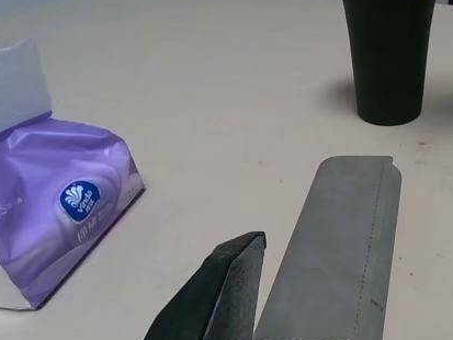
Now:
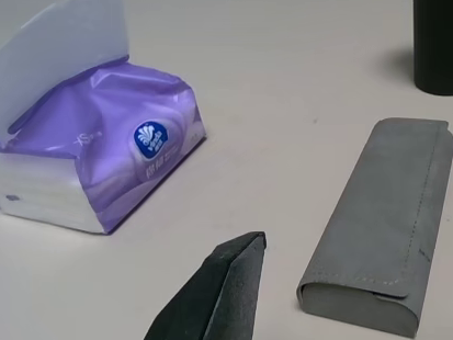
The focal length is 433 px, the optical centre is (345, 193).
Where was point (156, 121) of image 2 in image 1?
[85, 179]
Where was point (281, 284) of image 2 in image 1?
out of view
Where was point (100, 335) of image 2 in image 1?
out of view
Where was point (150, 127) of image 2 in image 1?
[79, 187]
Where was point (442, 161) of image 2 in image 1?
[389, 199]
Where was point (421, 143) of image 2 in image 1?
[367, 181]
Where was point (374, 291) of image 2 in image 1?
out of view
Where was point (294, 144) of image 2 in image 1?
[239, 189]
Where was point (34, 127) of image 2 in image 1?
out of view
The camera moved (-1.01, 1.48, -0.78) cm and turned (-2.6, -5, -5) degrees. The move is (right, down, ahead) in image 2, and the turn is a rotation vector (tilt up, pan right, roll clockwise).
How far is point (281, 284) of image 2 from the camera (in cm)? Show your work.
Match in image 1: out of view, so can't triangulate
Depth by eye: about 22.8 cm
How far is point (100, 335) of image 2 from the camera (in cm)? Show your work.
Match in image 1: out of view, so can't triangulate
Depth by eye: about 21.0 cm
